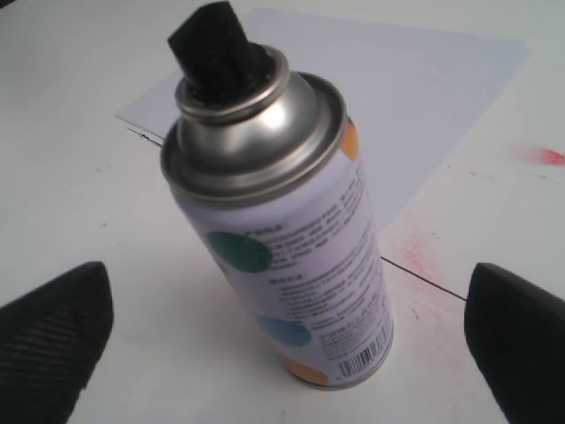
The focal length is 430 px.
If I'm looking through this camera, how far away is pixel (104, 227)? 32.6 cm
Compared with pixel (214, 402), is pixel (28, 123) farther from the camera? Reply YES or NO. YES
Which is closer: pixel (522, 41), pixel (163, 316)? pixel (163, 316)
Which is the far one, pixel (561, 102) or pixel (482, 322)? pixel (561, 102)
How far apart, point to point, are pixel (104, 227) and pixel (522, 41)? 35.5 cm
